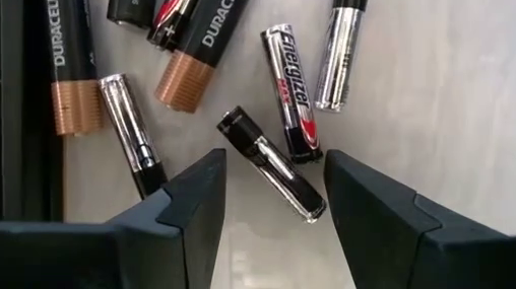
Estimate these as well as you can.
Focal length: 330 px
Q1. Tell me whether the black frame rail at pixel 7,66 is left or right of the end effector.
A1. Left.

